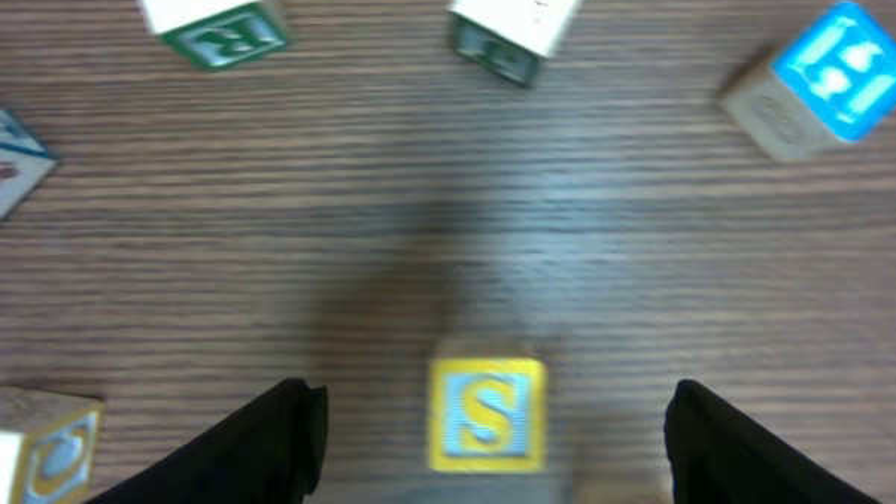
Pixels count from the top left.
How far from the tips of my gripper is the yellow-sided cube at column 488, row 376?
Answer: About 1.3 inches
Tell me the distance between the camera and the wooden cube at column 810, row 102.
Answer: About 5.3 inches
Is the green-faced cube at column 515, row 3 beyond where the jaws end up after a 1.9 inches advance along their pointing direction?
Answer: Yes
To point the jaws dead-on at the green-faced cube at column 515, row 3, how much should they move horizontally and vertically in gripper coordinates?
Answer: Right: 0.4 inches, up: 2.8 inches
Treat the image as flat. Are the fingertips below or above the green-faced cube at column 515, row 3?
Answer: Below
